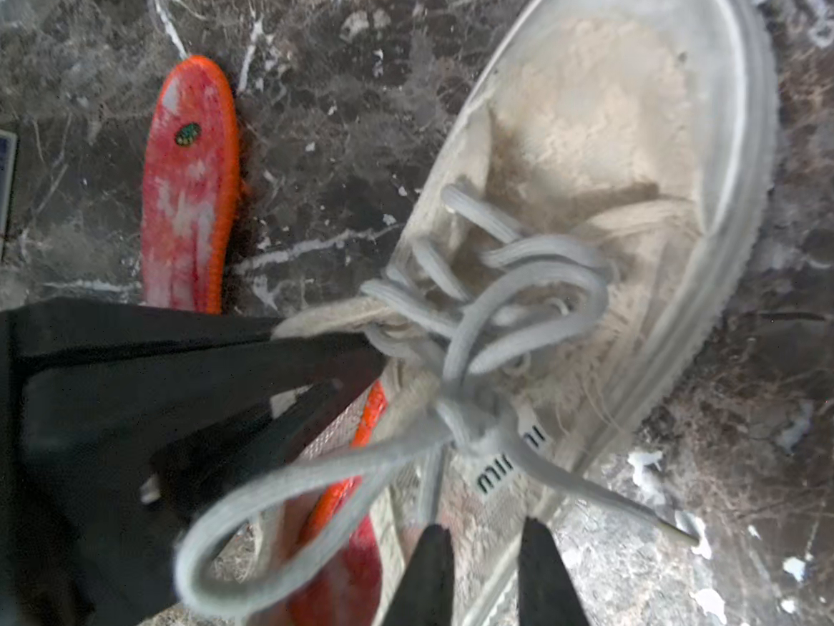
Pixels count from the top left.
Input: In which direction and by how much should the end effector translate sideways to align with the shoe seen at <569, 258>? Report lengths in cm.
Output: Just about 2.1 centimeters to the right.
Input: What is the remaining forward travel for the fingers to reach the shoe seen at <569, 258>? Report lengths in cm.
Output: 4.5 centimeters from the fingertips.
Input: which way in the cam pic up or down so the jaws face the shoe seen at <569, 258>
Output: That's a move up.
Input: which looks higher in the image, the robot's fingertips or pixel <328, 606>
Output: The robot's fingertips are higher in the image.
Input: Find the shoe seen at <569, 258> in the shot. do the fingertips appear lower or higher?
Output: The fingertips are lower in the shot.
